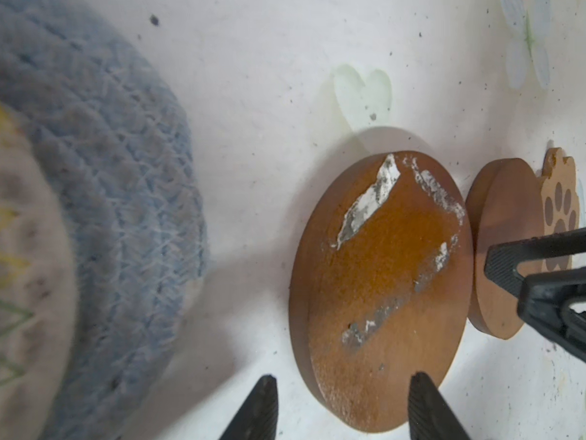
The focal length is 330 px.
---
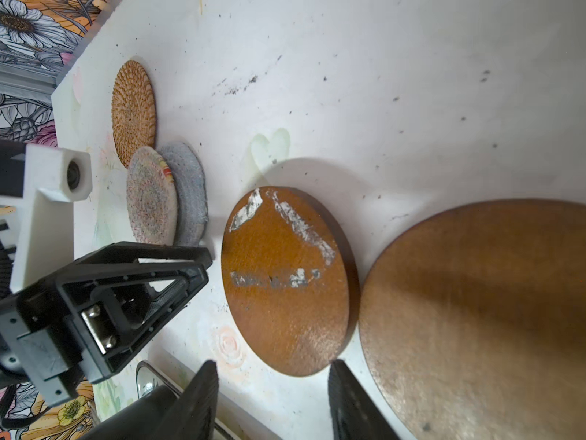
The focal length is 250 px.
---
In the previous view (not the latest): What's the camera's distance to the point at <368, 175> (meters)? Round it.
0.12 m.

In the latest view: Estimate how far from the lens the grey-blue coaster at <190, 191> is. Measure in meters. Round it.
0.21 m.

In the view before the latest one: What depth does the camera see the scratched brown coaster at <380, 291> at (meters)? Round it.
0.13 m.

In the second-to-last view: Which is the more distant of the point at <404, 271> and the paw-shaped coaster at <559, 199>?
The paw-shaped coaster at <559, 199>.

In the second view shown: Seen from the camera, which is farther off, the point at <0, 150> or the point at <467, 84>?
The point at <0, 150>.

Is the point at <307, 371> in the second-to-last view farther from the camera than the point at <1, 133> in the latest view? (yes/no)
No.

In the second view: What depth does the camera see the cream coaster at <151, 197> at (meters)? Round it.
0.24 m.

